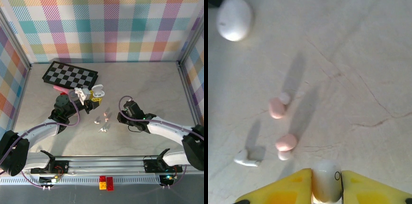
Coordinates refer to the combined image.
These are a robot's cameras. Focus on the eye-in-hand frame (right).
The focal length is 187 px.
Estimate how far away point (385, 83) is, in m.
0.143
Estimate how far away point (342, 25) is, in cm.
16.3
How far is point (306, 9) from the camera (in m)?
0.184
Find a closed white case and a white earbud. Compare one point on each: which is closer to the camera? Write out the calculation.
Closed white case: pixel (234, 18), depth ≈ 21.0 cm
White earbud: pixel (326, 180), depth ≈ 8.3 cm
Depths: 8.3 < 21.0
Closer to the camera: white earbud
